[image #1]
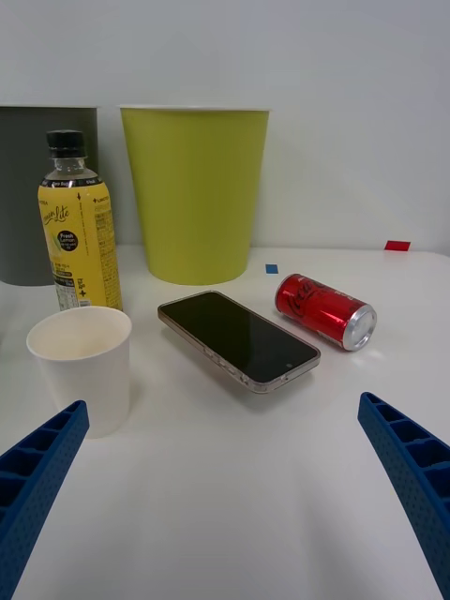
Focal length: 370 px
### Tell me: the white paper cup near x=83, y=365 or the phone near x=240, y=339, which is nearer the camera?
white paper cup

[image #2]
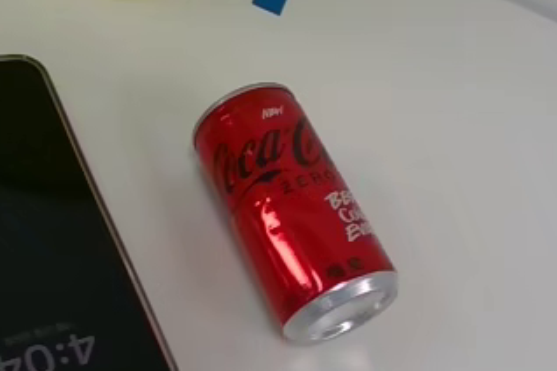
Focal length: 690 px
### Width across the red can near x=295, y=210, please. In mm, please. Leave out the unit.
53

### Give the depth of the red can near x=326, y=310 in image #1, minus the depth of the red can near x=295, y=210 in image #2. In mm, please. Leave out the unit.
113

